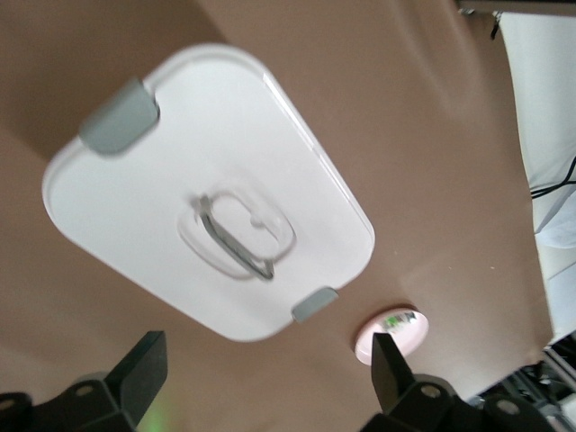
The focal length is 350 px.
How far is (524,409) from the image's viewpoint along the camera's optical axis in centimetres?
9.5

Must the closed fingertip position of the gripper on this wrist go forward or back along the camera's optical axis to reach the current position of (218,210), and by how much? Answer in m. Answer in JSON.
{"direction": "forward", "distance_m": 0.180}

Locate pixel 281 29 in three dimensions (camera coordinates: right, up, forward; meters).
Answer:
(-0.011, 0.226, 0.412)

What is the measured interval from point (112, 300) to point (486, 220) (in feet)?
2.325

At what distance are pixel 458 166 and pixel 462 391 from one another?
879 mm

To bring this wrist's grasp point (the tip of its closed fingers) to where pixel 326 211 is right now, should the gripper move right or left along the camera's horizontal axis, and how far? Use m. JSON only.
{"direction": "right", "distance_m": 0.049}

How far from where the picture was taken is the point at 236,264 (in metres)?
0.391

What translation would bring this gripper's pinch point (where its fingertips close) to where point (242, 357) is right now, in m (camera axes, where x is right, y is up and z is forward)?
(-0.089, -0.221, 0.551)

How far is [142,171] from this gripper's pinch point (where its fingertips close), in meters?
0.208

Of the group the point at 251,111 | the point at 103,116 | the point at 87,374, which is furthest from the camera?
the point at 87,374

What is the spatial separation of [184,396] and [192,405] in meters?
0.039

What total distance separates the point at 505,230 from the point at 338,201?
544 mm

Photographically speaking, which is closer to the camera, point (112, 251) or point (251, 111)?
point (251, 111)

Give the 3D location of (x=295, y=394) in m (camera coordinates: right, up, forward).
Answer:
(0.012, -0.426, 0.847)

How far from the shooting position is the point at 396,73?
0.481 m

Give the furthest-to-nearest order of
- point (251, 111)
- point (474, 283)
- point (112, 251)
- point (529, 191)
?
point (474, 283)
point (529, 191)
point (112, 251)
point (251, 111)

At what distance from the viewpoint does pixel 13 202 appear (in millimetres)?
430

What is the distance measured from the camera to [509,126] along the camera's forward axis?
588 mm

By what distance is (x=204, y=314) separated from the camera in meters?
0.417

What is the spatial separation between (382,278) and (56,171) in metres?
0.591

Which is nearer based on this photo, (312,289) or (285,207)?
(285,207)

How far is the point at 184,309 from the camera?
40.4cm

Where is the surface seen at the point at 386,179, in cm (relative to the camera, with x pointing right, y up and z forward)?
(15.7, 6.6, 57.4)

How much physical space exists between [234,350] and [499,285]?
0.653 meters

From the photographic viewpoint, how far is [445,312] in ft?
2.772

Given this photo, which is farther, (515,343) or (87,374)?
(515,343)

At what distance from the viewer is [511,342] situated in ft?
3.414
